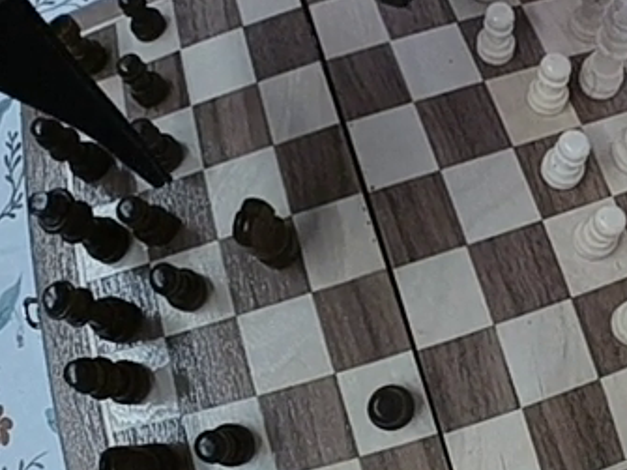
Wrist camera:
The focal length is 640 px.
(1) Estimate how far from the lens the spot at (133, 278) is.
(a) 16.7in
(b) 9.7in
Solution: (b)
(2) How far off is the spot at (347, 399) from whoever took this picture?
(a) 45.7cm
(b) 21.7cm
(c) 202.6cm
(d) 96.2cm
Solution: (b)
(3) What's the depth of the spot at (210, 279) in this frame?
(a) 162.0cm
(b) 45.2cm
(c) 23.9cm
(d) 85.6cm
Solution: (c)
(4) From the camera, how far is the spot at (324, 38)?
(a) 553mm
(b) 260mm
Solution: (b)
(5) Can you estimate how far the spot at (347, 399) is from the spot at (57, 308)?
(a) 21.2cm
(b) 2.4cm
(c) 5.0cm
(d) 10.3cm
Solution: (d)
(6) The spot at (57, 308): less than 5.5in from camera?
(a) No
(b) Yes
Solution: (a)
